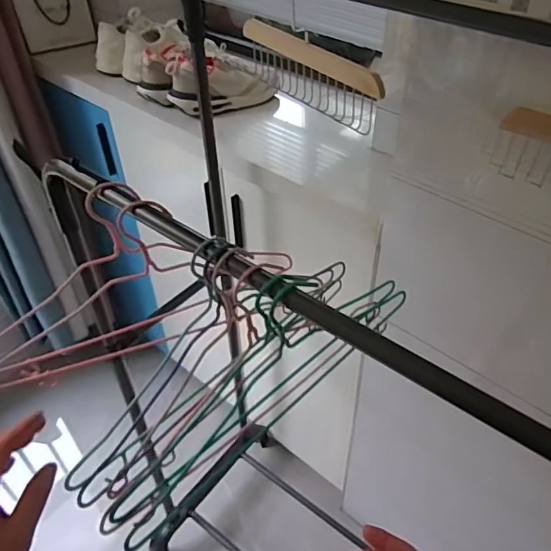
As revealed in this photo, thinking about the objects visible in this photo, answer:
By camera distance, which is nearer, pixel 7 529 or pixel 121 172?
pixel 7 529

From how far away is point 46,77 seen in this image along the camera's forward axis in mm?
1287

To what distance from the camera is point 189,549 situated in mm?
1408

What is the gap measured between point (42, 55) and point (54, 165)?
86.8 cm

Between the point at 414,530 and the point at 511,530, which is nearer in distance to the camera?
the point at 511,530

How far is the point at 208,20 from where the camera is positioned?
1408mm

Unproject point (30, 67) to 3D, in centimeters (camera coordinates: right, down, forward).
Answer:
(-60.6, -53.6, 126.5)

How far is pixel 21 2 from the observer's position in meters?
1.216

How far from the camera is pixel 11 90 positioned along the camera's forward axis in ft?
4.098

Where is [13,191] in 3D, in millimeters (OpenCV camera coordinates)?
(-698, -244, 1415)

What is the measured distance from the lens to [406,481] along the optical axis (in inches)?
56.00

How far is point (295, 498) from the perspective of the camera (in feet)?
4.906

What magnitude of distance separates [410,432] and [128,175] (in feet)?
3.588

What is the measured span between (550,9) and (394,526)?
140.9cm

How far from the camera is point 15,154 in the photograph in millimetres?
1342

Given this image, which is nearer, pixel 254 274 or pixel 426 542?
pixel 254 274

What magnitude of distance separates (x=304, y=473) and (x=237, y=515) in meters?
0.218

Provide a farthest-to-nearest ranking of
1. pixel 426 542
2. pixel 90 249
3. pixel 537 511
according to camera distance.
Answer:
pixel 426 542
pixel 537 511
pixel 90 249

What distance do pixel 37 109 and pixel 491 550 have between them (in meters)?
1.692

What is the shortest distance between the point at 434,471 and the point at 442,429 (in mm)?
124

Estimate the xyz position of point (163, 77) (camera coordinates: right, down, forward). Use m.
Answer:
(-0.230, -0.429, 1.025)

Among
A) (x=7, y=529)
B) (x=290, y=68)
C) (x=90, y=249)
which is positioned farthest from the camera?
(x=290, y=68)

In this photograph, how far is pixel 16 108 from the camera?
127.3cm
